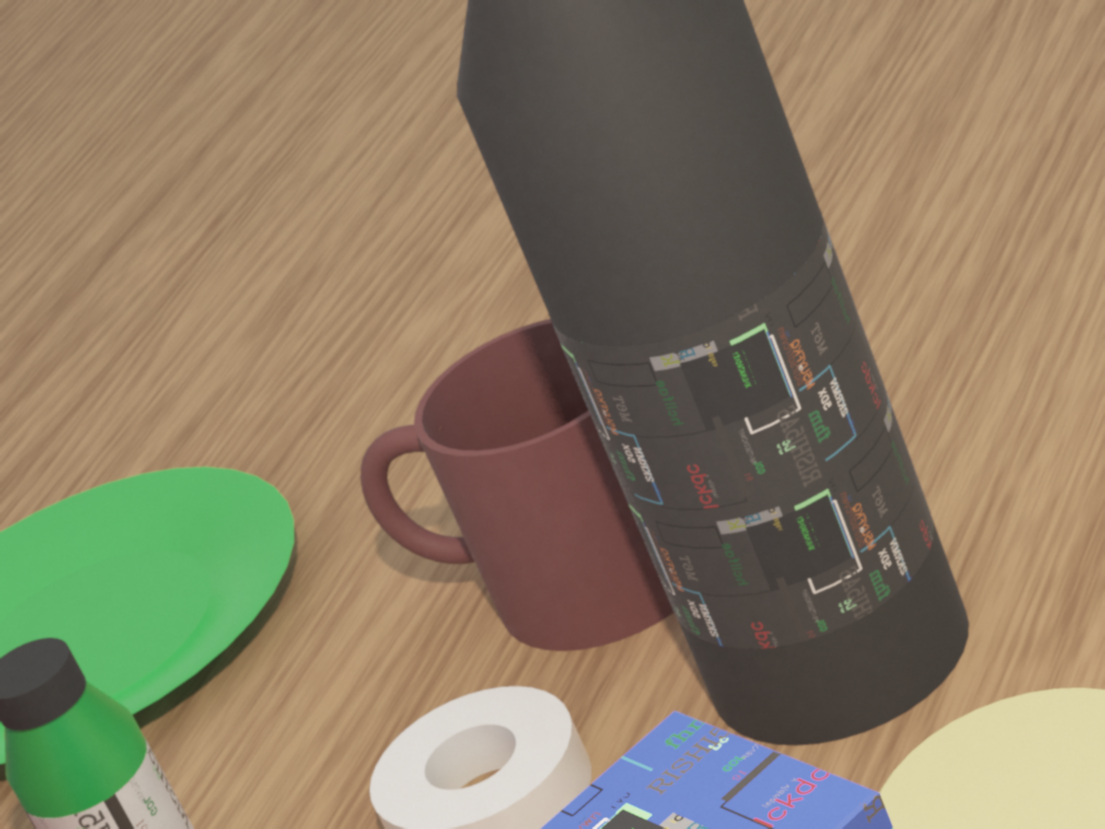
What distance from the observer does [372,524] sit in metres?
1.186

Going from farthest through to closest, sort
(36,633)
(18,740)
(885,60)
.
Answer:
(885,60) → (36,633) → (18,740)

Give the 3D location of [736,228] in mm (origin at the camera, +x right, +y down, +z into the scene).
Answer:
(53, -53, 883)

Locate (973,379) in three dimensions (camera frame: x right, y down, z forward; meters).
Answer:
(0.153, -0.013, 1.118)

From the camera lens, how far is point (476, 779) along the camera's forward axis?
40.19 inches

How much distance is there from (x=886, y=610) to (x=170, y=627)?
0.329 meters

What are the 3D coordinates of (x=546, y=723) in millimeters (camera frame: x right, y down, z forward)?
(-2, 100, 999)

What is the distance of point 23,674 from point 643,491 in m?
0.204

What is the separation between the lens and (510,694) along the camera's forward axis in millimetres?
1021

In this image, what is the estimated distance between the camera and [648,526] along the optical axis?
95.2 cm

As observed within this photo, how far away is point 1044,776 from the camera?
2.400 feet

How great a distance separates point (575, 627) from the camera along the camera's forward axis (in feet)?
3.469

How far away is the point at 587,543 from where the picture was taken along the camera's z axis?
3.409 feet

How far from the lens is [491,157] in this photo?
0.890m

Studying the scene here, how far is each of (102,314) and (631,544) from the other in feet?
1.538

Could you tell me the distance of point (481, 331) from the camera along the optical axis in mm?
1287

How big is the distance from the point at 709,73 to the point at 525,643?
0.922 ft

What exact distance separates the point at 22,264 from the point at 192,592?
15.27 inches

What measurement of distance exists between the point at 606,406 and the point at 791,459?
58 mm

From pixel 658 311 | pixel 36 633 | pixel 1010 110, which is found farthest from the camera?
pixel 1010 110

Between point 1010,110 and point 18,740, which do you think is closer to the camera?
point 18,740

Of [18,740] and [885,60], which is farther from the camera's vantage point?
[885,60]
